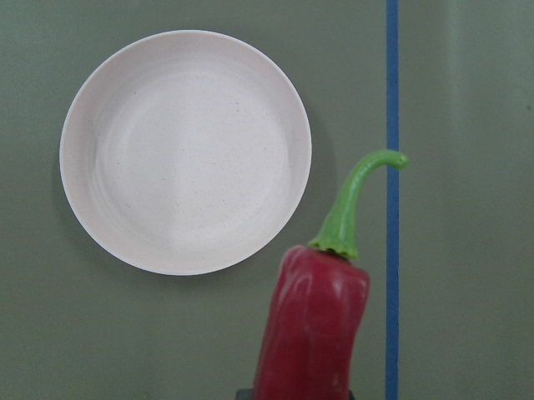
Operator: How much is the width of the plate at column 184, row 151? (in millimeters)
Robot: The plate at column 184, row 151: about 199 millimeters.
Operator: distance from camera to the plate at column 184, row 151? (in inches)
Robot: I'd say 13.0 inches.
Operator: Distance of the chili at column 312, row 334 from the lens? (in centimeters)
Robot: The depth is 11.9 centimeters.
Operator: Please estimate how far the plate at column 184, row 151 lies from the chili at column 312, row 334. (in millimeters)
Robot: Around 244 millimeters, point to point.
